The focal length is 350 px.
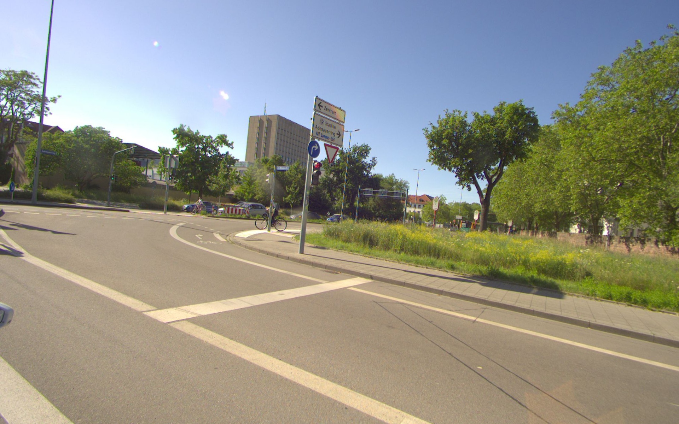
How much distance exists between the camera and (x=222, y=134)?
54941 millimetres

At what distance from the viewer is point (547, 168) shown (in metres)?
38.1

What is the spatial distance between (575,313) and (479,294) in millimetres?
1995

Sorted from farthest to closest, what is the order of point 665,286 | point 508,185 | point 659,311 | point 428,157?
1. point 508,185
2. point 428,157
3. point 665,286
4. point 659,311

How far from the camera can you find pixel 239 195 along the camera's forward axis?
242 ft

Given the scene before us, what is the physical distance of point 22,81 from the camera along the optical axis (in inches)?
1978

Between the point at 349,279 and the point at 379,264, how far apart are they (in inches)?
107

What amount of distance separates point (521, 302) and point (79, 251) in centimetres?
1048

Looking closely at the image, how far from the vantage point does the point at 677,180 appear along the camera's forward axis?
2418 centimetres

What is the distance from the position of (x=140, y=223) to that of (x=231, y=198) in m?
58.8

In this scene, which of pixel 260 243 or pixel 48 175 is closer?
pixel 260 243

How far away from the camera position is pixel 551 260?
1157 cm

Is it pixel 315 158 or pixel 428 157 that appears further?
pixel 428 157

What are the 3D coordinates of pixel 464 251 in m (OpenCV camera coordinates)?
(4.69, 1.09, 13.27)

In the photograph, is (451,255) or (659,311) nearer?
(659,311)

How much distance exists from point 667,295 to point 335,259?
944 centimetres

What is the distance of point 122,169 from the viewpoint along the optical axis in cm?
4404

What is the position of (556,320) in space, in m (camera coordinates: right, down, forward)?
(4.56, 2.02, 7.37)

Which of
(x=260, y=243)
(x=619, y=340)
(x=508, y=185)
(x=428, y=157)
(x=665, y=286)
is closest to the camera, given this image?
(x=619, y=340)

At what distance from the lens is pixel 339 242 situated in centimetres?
1541

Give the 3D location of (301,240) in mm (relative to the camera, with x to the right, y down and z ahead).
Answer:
(-1807, 833, 16028)

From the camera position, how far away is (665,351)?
6095 mm

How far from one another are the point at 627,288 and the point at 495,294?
377 centimetres
